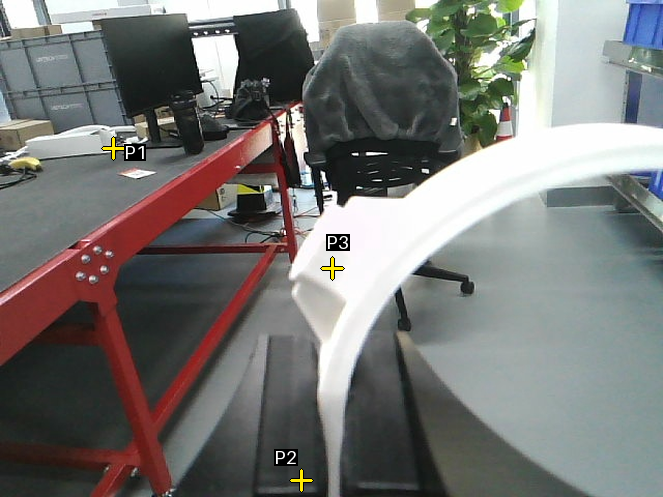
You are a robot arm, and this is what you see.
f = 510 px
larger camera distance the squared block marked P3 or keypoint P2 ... The squared block marked P3.
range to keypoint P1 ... 1.96 m.
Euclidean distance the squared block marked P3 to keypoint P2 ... 0.04 m.
